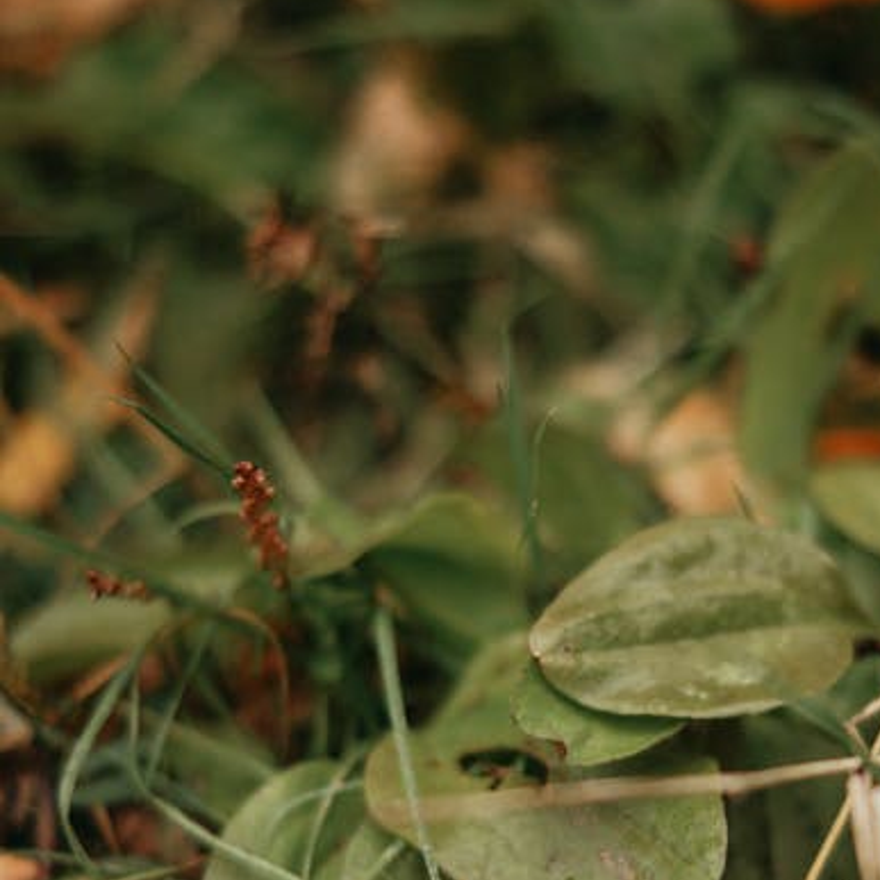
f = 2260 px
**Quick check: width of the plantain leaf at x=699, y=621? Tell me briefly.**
roughly 0.036 metres

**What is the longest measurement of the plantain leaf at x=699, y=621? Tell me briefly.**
Approximately 0.059 metres.

